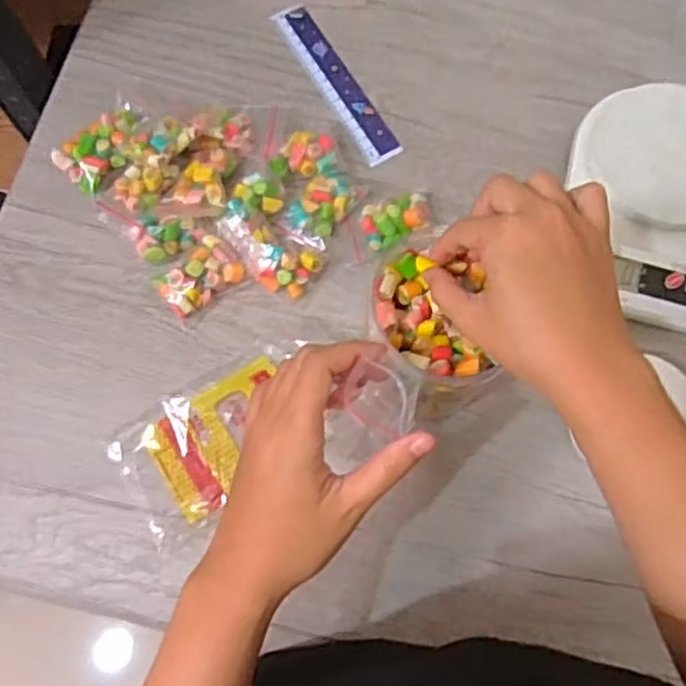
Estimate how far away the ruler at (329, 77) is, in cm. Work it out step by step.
Opposite edges: (287, 9), (388, 160)
Actual span ≈ 14.3 cm
Span in the image = √((388 - 287)² + (160 - 9)²) = 182 px
Focal length ≈ 700 px
Depth = focal length × actual span / span in the image = 700 × 14.3 / 182 = 55.0 cm
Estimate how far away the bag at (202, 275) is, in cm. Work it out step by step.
Opposite edges: (166, 303), (233, 249)
Actual span ≈ 6.1 cm
Span in the image = √((233 - 166)² + (303 - 249)²) = 86 px
Depth = focal length × actual span / span in the image = 700 × 6.1 / 86 = 49.7 cm
